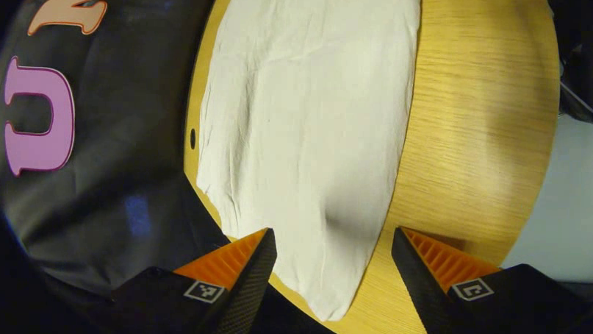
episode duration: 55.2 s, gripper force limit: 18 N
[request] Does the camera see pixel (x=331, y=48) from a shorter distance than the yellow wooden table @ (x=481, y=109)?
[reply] no
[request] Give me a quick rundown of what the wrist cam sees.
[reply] A white cloth is laid out on a yellowish wooden table with a rounded edge. Black material with pink and orange letter shapes fills the left side. Two black gripper fingers with orange ribbed pads and printed markers poke in from the bottom.
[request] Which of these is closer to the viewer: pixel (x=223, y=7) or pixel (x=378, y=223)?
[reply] pixel (x=378, y=223)
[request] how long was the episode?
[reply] The episode lasted 55.2 s.
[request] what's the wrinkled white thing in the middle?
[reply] It looks like a piece of white cloth.
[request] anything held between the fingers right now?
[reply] No, the fingers are open and nothing is gripped between them.
